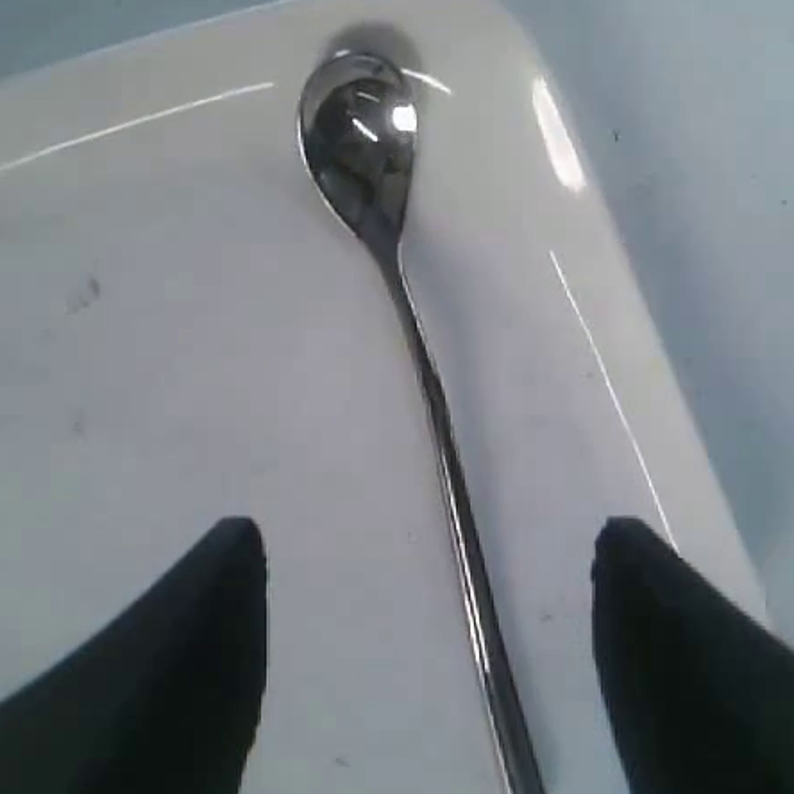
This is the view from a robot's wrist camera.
> Would you say the spoon at pixel (435,426) is less than 30 cm from the gripper's fingertips? Answer in JSON.
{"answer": true}
